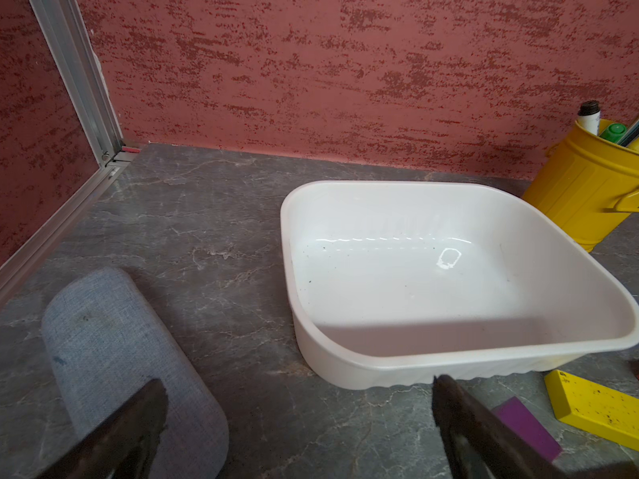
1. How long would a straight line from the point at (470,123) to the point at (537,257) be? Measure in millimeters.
Estimated: 237 millimeters.
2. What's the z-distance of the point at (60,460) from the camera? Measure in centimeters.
5.9 centimeters.
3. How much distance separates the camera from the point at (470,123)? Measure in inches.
16.4 inches from the camera.
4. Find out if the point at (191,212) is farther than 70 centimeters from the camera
no
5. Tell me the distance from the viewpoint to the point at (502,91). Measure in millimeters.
The point at (502,91) sits about 388 millimeters away.
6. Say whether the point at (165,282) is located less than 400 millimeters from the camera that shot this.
yes
